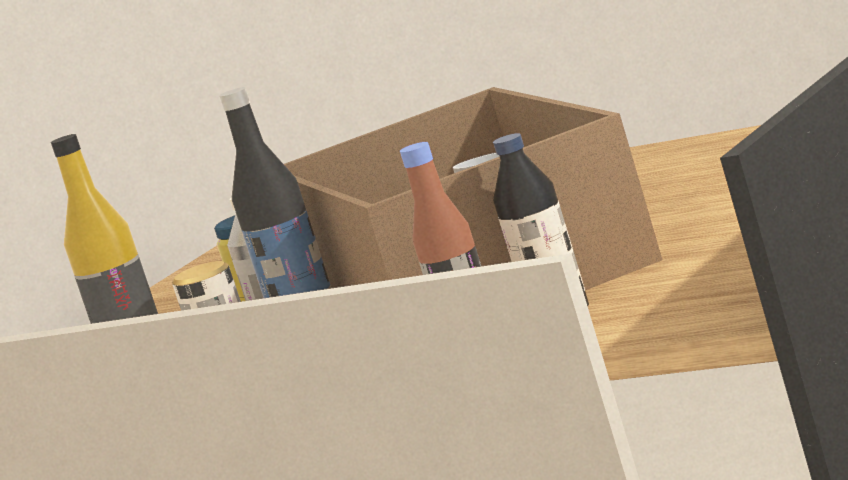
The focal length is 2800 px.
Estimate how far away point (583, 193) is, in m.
3.01
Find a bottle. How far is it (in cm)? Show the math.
Pixel: (271, 209)
Edges: (233, 204), (297, 183)
Apparent span = √((297 - 233)² + (204 - 183)²) = 67 px
True span ≈ 7.5 cm
Distance from the camera = focal length × true span / apparent span = 2800 × 7.5 / 67 = 313.4 cm
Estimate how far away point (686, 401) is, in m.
5.45
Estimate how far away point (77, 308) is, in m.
5.73
